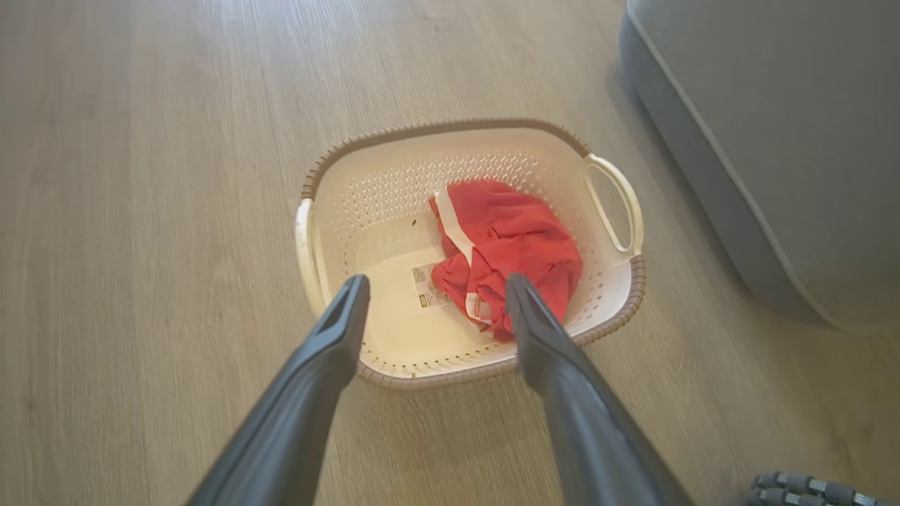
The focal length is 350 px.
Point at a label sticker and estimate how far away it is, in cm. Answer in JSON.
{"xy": [432, 297], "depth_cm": 42.5}
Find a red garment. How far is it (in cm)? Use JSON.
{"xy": [504, 236], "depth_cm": 42.2}
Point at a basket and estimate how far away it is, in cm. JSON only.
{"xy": [367, 222], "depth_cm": 42.9}
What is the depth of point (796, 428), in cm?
45.6
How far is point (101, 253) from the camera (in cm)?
39.3
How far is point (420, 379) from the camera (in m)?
0.259
